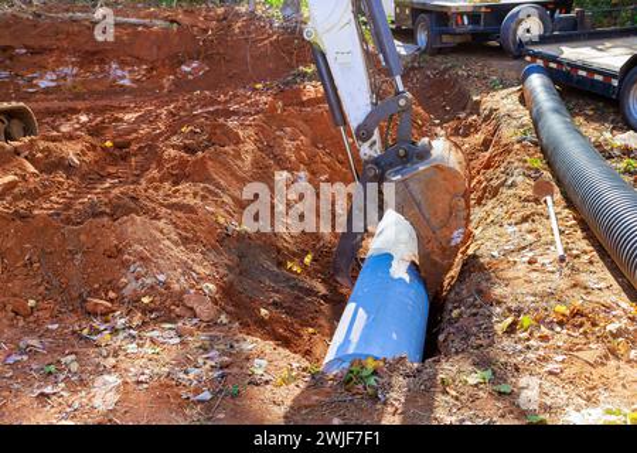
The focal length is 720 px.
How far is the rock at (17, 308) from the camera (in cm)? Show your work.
Edge pixels: (5, 303), (31, 310)
True size ≈ 19.5 cm
Size in pixels = √((31 − 5)² + (310 − 303)²) = 27 px
Depth = focal length × true size / size in pixels = 720 × 19.5 / 27 = 520.0 cm
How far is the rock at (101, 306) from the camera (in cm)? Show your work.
Edge pixels: (83, 305), (115, 309)
True size ≈ 23.1 cm
Size in pixels = √((115 − 83)² + (309 − 305)²) = 32 px
Depth = focal length × true size / size in pixels = 720 × 23.1 / 32 = 519.8 cm
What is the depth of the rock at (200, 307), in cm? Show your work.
Edge pixels: (188, 293), (215, 320)
True size ≈ 28.4 cm
Size in pixels = √((215 − 188)² + (320 − 293)²) = 38 px
Depth = focal length × true size / size in pixels = 720 × 28.4 / 38 = 538.1 cm
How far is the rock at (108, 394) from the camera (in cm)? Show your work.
Edge pixels: (105, 374), (105, 410)
True size ≈ 21.4 cm
Size in pixels = 410 − 374 = 36 px
Depth = focal length × true size / size in pixels = 720 × 21.4 / 36 = 428.0 cm
